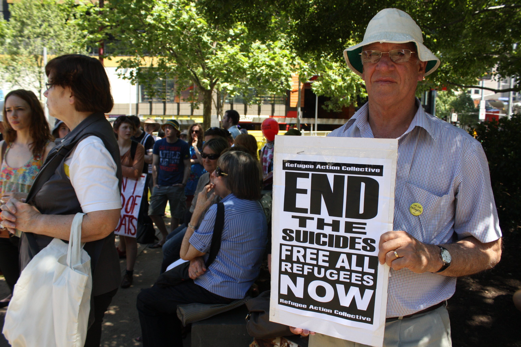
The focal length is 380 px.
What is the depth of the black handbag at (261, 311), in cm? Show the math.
Endpoints: (262, 292), (287, 335)
Physical size: about 30.6 cm
Apparent size = sqrt((287 - 262)^2 + (335 - 292)^2) = 50 px
Depth = focal length * physical size / apparent size = 380 * 30.6 / 50 = 232.6 cm
